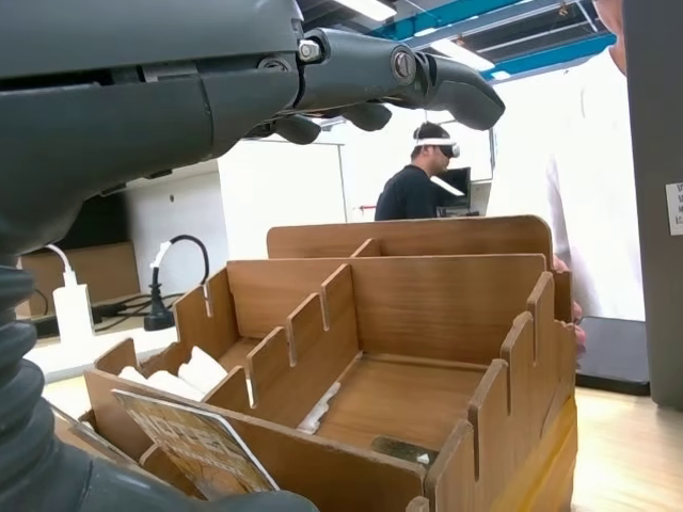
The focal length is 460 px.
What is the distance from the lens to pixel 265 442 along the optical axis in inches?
5.48

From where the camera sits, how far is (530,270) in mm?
173

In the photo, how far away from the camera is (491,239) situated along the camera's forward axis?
19.5cm

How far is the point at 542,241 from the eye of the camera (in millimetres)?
180

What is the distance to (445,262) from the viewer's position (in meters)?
0.192

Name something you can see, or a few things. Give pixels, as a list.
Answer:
- printed card (194, 442)
- box (392, 309)

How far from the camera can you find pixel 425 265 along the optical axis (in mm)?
197
